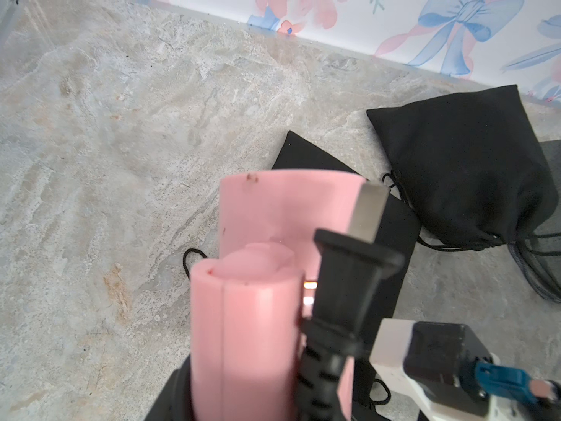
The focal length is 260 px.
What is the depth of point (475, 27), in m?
0.418
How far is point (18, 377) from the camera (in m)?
0.227
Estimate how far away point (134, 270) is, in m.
0.271
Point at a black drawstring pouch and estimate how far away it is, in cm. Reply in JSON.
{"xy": [472, 177], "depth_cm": 29.3}
